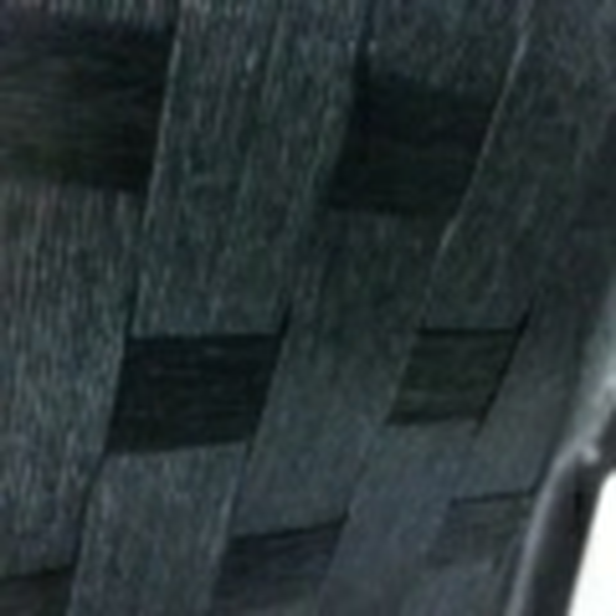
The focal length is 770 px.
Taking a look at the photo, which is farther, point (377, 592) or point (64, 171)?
point (377, 592)

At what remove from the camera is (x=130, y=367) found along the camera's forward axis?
161 millimetres

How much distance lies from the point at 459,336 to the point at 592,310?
0.148 ft

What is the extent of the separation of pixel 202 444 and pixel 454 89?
0.315 ft

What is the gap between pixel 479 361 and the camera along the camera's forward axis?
209 mm

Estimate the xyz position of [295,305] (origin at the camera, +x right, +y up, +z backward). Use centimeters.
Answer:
(-0.8, 0.6, -17.2)

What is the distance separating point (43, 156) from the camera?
134mm

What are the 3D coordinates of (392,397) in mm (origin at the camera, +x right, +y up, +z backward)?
(16, -17, -201)

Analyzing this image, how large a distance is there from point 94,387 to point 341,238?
6.0cm

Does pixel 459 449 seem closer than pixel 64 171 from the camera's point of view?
No

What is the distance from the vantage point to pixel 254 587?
214mm

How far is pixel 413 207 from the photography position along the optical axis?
17.3 cm

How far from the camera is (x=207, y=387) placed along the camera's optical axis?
0.172 metres

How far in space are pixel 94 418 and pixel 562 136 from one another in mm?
123

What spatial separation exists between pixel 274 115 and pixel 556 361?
0.386 ft

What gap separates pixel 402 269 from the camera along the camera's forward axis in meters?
0.181

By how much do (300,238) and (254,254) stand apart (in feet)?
0.035

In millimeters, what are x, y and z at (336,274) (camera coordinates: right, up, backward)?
(1, 13, -173)

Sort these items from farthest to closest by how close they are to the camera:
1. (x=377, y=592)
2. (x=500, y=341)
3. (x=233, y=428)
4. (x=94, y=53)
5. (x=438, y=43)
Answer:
(x=377, y=592) → (x=500, y=341) → (x=233, y=428) → (x=438, y=43) → (x=94, y=53)

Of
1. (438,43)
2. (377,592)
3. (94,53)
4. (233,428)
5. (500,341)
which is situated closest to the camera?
(94,53)

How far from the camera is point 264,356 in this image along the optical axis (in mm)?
175

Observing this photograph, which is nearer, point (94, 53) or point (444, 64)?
point (94, 53)

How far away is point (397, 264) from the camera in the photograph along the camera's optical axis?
0.590ft
